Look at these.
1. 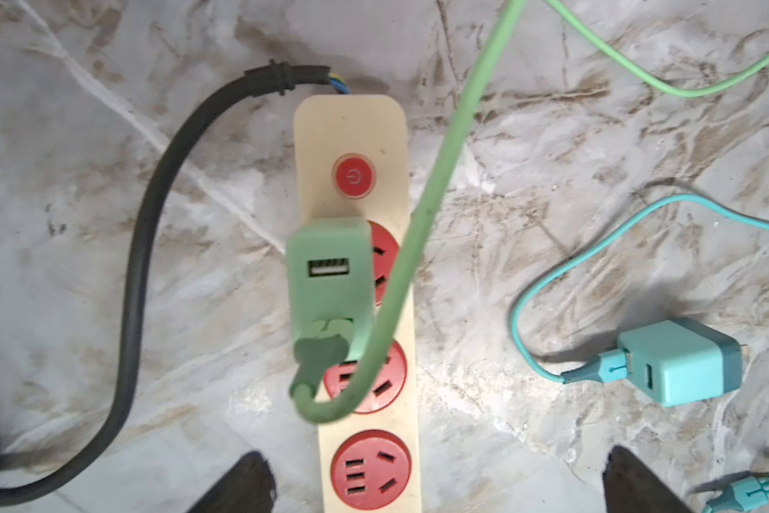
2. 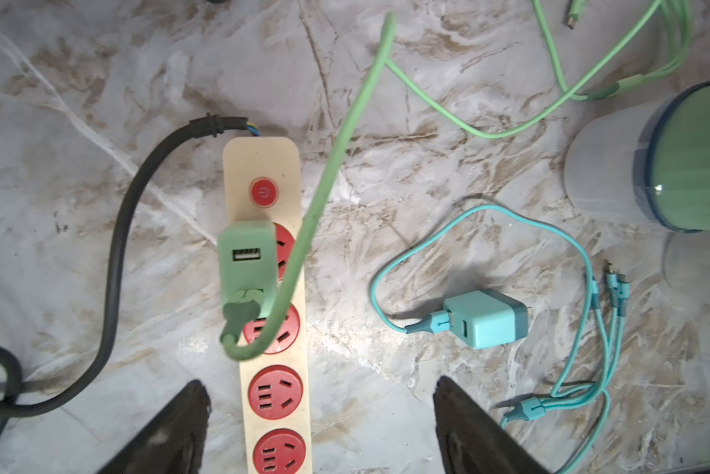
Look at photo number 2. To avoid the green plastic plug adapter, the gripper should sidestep left.
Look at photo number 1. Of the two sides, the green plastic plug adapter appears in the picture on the right.
